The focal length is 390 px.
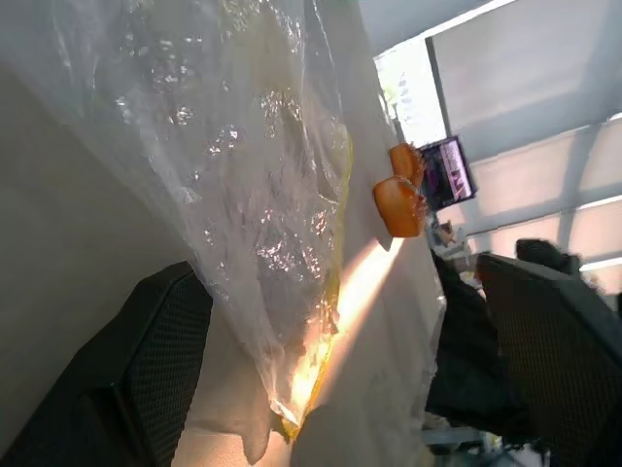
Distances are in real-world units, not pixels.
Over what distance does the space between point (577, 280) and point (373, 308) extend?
228 mm

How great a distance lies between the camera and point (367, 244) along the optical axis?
0.343 metres

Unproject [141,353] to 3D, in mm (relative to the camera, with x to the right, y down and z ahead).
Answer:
(-28, 19, 62)

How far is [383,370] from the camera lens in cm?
28.0

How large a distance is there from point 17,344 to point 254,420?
0.230 ft

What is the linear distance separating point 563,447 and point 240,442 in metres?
0.080

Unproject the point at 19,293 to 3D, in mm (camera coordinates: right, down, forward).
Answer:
(-54, 10, 71)

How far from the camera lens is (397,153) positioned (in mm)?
564

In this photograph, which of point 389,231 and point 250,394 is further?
point 389,231

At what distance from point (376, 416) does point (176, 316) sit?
0.666ft

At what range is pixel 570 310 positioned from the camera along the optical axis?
0.067m

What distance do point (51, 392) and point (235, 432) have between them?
62mm

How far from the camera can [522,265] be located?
0.088m

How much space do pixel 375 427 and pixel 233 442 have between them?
154 millimetres

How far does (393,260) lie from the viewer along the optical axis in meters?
0.435

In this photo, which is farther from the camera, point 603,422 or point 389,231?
point 389,231

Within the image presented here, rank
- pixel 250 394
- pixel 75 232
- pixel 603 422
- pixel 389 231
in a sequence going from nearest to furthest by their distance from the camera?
pixel 603 422 < pixel 75 232 < pixel 250 394 < pixel 389 231

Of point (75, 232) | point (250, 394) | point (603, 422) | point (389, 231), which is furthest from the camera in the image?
point (389, 231)

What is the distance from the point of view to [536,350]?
2.97 inches

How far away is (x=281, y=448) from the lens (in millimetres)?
128

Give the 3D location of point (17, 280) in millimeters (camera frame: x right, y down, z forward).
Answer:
(-55, 8, 72)

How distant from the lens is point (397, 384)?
304 millimetres
